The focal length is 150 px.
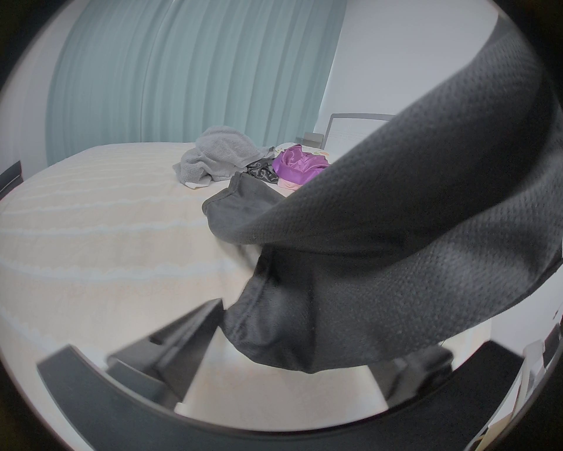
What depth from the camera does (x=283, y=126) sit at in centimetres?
138.5

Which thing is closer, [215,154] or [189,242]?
[189,242]

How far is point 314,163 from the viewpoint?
1.208 feet

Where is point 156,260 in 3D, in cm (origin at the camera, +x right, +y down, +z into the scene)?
(-12.1, 3.4, 12.0)

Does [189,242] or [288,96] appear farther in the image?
[288,96]

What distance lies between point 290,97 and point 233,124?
2.045 ft

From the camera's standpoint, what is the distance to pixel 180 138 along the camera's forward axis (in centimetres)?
110.4

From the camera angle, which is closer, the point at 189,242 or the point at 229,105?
the point at 189,242

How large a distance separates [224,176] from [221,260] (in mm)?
265

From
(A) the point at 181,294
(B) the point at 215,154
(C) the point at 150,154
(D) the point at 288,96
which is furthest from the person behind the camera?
(D) the point at 288,96

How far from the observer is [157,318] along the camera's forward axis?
8.0 centimetres

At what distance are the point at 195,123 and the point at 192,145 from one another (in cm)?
54.4

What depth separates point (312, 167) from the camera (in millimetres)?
362

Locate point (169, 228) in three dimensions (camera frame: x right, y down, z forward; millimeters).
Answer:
(-135, 4, 160)

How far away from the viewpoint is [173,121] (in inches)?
39.35

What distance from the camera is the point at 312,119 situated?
1.41m

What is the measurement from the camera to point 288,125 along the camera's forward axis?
1.40 m

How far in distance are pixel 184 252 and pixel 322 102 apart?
1.79 meters

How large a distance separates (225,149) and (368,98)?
3.697 feet

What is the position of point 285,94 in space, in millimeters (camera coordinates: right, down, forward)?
(43, -1259, 1177)

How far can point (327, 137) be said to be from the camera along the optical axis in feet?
3.91

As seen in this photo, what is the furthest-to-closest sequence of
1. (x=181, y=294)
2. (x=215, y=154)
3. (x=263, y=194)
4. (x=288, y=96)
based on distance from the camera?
(x=288, y=96)
(x=215, y=154)
(x=263, y=194)
(x=181, y=294)

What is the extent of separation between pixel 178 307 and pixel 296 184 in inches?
13.72
